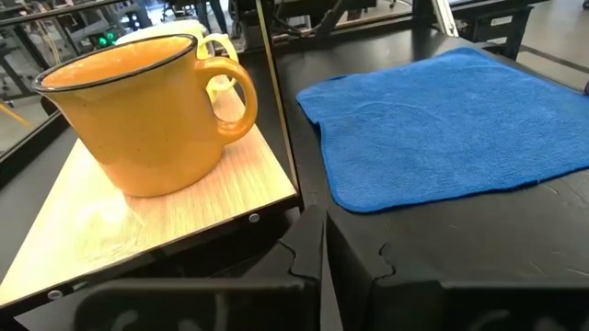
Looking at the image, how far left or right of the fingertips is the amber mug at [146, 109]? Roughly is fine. Left by 4 inches
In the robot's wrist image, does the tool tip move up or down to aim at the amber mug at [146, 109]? Up
